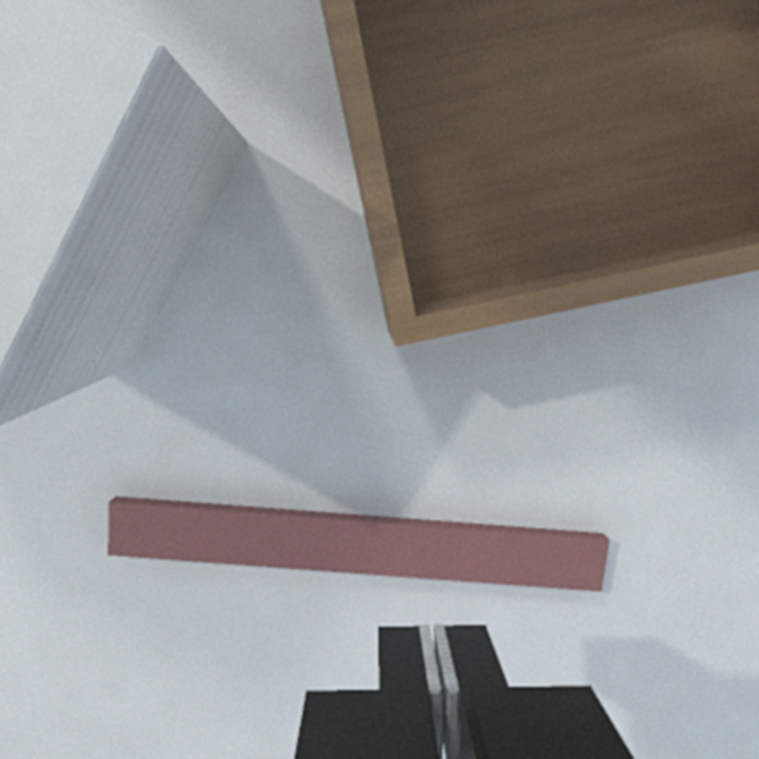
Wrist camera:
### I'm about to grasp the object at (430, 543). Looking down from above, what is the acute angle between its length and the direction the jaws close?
6 deg

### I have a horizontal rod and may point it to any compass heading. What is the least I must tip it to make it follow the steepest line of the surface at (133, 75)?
1 deg

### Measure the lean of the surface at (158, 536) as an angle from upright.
90 deg

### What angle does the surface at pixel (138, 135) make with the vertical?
0 deg

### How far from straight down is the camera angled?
10 deg

